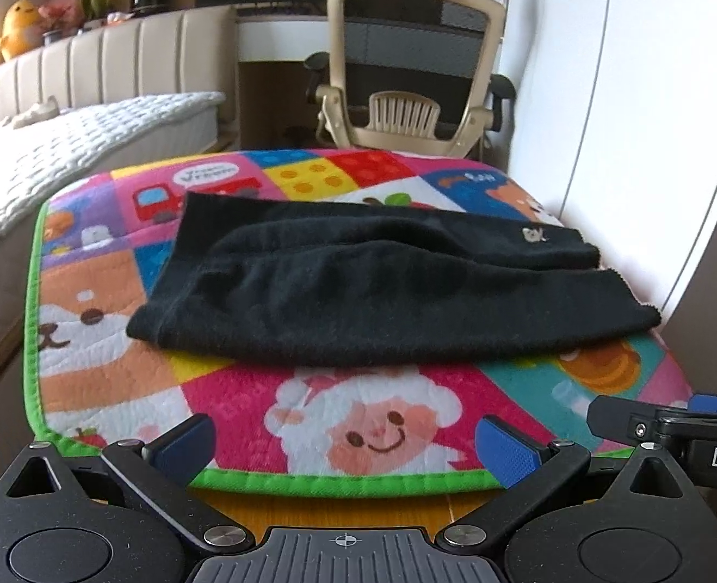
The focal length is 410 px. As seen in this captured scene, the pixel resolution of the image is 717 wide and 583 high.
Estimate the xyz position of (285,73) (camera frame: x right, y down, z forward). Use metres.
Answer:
(-0.294, -0.916, 1.529)

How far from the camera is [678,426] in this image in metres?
0.10

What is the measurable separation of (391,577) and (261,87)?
1.71 m

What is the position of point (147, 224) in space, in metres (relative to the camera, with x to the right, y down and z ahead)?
(-0.227, -0.076, 0.399)

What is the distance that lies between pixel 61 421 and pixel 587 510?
260 mm

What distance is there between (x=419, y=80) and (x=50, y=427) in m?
1.11

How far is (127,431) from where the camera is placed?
20.3 cm

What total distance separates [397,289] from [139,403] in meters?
0.21

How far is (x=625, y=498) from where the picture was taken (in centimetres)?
6.1

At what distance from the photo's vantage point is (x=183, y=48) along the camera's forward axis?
111.7 cm

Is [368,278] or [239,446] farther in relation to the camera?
[368,278]

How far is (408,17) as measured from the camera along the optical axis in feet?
2.83

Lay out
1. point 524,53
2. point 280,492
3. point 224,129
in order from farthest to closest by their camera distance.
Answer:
point 224,129 > point 524,53 > point 280,492

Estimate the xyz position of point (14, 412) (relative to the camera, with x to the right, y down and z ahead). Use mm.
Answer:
(-555, 185, 465)

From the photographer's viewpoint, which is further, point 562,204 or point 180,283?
point 562,204

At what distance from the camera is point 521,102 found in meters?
0.95

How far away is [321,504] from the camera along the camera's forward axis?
0.19 meters

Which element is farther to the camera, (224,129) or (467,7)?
(224,129)

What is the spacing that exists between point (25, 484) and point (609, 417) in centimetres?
20.1

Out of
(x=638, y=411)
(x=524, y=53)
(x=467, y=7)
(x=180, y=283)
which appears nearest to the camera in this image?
(x=638, y=411)

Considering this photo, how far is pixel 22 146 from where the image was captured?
0.81 m

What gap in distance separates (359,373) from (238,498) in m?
0.12

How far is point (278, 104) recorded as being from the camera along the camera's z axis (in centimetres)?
163.7
